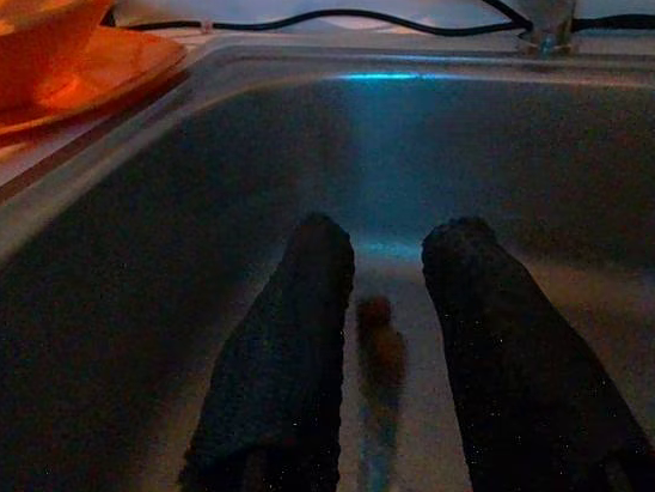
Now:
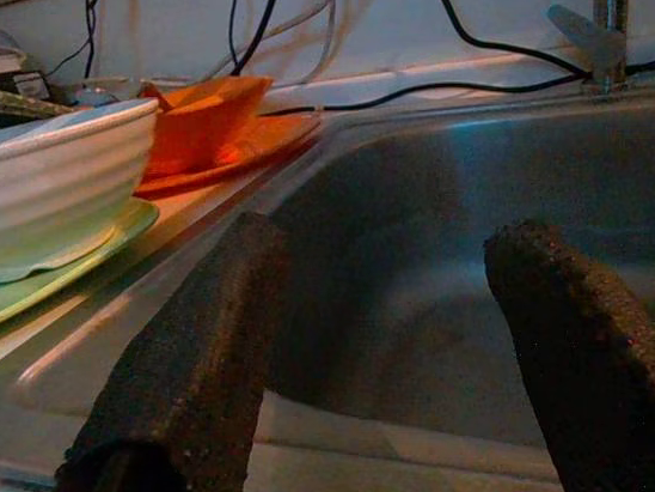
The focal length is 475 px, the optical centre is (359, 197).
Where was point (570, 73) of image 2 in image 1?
[509, 20]
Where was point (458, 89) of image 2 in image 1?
[376, 20]
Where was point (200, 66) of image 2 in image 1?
out of view
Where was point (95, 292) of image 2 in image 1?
out of view
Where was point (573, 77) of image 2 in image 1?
[511, 25]
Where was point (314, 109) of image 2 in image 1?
[201, 25]
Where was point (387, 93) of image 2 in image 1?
[291, 15]
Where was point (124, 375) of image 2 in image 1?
on the gripper
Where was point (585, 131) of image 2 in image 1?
[510, 101]
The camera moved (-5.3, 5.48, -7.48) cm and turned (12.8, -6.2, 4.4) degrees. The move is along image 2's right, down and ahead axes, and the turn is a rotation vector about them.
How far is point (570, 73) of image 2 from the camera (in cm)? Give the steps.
In image 1: (509, 20)
Lens distortion: small
With the camera's turn undone = (509, 20) rotated by (-12.8, 6.2, -4.4) degrees = (547, 116)
Shift in y = 116 - 73 = 43 px
Pixels from centre = 116 - 197 = -81 px
Depth = (focal length * move down - pixels from centre * move ahead) / shift = (475 * 5.48 - (-81) * (-7.48)) / 43 = (2603 - 605.88) / 43 = 1997.12 / 43 = 46.4 cm
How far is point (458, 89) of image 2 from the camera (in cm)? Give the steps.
In image 1: (376, 20)
Lens distortion: small
With the camera's turn undone = (376, 20) rotated by (-12.8, 6.2, -4.4) degrees = (417, 130)
Shift in x = 417 - 458 = -41 px
Pixels from centre = 417 - 359 = 58 px
Depth = (focal length * move right - pixels from centre * move ahead) / shift = (475 * (-5.3) - 58 * (-7.48)) / (-41) = (-2517.5 - (-433.84)) / (-41) = -2083.66 / (-41) = 50.8 cm
